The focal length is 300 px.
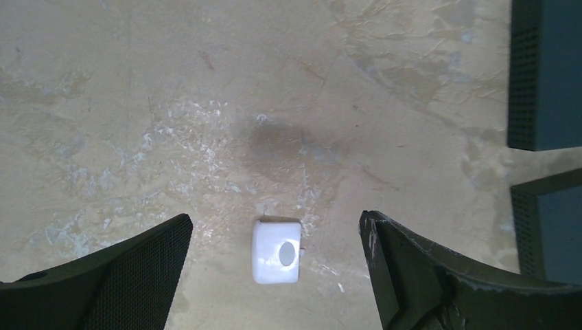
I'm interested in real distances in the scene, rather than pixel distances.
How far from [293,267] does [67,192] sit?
0.174 metres

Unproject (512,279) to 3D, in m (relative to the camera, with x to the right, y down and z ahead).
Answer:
(0.050, 0.026, 0.067)

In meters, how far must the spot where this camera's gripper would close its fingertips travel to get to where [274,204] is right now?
0.069

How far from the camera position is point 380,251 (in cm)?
12.0

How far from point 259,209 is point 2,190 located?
18.6 cm

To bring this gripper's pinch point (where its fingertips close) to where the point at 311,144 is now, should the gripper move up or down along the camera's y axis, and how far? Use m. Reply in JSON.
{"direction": "up", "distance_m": 0.041}

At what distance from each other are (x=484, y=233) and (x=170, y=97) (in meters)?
0.251

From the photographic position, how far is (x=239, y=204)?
0.709ft

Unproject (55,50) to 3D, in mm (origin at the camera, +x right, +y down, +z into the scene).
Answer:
(-159, -78, 194)

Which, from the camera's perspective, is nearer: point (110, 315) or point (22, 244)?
point (110, 315)

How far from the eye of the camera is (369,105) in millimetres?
204

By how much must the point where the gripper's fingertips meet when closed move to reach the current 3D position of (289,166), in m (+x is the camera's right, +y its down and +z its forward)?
(0.003, -0.025, 0.063)

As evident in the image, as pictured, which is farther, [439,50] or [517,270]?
[517,270]

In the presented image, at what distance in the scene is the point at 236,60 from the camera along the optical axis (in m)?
0.197

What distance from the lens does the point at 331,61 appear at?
0.650ft

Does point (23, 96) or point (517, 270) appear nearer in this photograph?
point (23, 96)

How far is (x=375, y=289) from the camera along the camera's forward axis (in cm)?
12.7

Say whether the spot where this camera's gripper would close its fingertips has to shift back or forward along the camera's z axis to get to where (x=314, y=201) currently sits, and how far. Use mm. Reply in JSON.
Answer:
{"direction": "forward", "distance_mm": 68}

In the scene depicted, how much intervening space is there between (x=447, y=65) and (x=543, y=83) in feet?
0.186

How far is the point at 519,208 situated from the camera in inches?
8.36

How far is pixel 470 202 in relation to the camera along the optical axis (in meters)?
0.219

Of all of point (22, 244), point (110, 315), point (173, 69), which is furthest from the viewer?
point (22, 244)

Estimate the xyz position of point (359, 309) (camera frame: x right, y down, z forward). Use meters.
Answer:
(0.051, 0.114, 0.235)

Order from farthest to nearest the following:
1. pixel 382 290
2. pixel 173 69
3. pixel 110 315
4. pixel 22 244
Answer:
pixel 22 244 > pixel 173 69 > pixel 382 290 > pixel 110 315

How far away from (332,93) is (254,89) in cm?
5.3

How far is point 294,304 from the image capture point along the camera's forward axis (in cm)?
23.3

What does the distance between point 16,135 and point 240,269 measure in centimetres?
18.4
